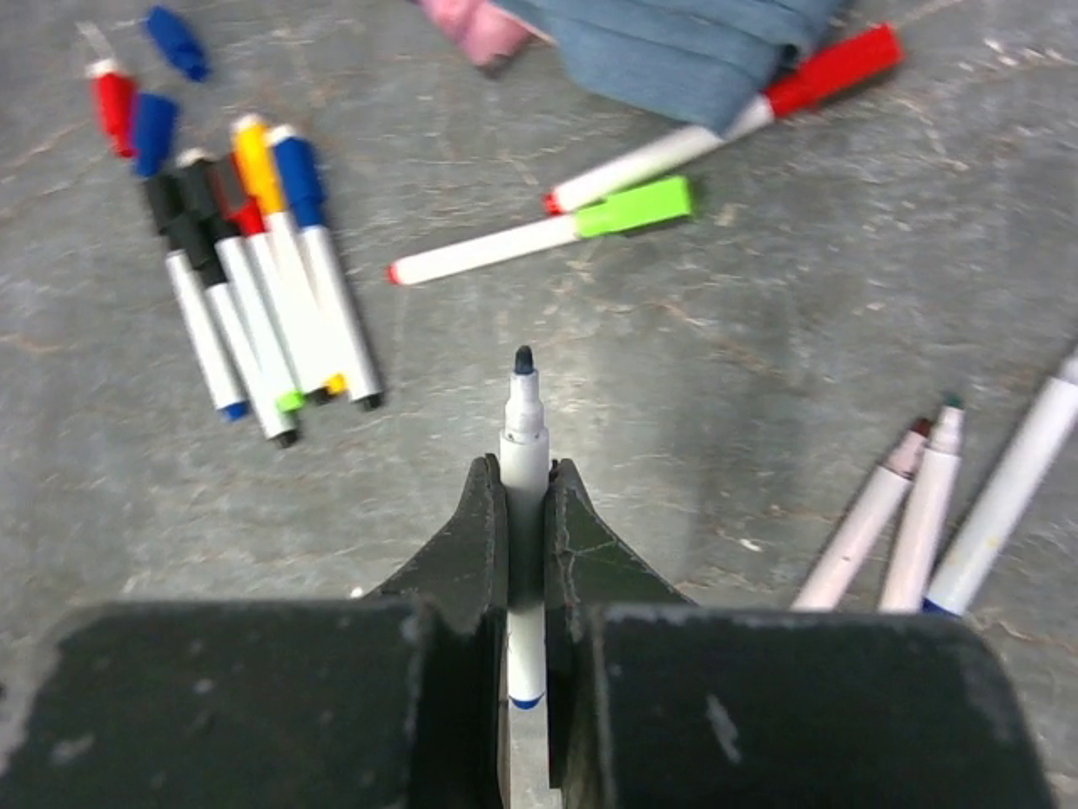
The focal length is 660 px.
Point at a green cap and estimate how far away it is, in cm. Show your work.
Location: (661, 201)
Endpoints: (575, 222), (689, 193)
Apparent span = √((689 − 575)² + (222 − 193)²) = 118 px
Actual span ≈ 3.5 cm
Depth = focal length × actual span ÷ apparent span = 660 × 3.5 ÷ 118 = 19.6 cm
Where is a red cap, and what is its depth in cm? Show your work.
Location: (854, 59)
Endpoints: (824, 50), (842, 90)
Apparent span = √((842 − 824)² + (90 − 50)²) = 44 px
Actual span ≈ 1.2 cm
Depth = focal length × actual span ÷ apparent span = 660 × 1.2 ÷ 44 = 18.0 cm
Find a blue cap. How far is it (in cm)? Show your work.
Location: (155, 110)
Endpoints: (147, 175), (158, 95)
Apparent span = √((158 − 147)² + (175 − 95)²) = 81 px
Actual span ≈ 3.3 cm
Depth = focal length × actual span ÷ apparent span = 660 × 3.3 ÷ 81 = 26.9 cm
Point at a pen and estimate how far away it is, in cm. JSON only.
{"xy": [1046, 428], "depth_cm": 16.5}
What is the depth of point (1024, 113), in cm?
17.0
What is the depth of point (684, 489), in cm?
20.6
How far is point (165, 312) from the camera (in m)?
0.28
